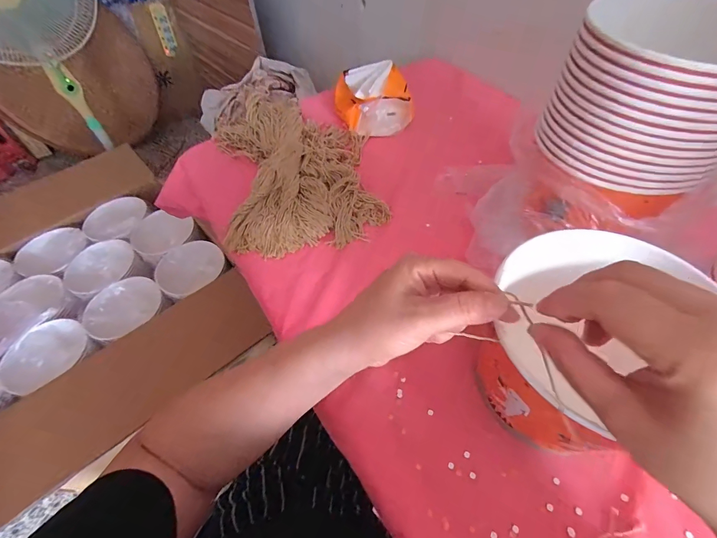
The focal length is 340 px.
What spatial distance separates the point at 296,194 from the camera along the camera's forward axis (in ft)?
1.529

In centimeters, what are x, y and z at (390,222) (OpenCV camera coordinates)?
(4.4, -6.5, 46.8)

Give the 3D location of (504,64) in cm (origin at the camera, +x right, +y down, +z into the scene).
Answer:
(41.2, -57.8, 95.4)

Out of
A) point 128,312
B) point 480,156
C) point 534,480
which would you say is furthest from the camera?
point 128,312

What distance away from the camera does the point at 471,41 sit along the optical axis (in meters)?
0.918

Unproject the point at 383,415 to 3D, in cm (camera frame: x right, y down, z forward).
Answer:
(2.4, 14.2, 33.0)

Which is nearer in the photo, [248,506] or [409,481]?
[409,481]

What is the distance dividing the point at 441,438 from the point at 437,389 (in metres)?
0.043

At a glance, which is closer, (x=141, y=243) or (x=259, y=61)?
(x=141, y=243)

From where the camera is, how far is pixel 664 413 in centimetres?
13.7

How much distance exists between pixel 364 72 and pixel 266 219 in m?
0.334

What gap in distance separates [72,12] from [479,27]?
1192 mm

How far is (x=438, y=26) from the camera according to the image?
0.886 meters

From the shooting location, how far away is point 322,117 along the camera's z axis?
655 millimetres

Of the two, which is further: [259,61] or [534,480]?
[259,61]

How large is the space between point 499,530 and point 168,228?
1035 millimetres

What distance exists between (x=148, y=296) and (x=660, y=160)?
3.154 feet

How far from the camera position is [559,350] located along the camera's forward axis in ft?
0.561

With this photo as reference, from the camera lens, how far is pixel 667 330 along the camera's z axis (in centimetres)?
13.0

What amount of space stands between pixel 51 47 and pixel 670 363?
1.576m

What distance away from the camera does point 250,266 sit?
0.439 meters

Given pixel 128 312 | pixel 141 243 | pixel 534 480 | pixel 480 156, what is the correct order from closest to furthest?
pixel 534 480 < pixel 480 156 < pixel 128 312 < pixel 141 243

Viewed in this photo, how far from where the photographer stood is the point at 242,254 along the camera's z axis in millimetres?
451
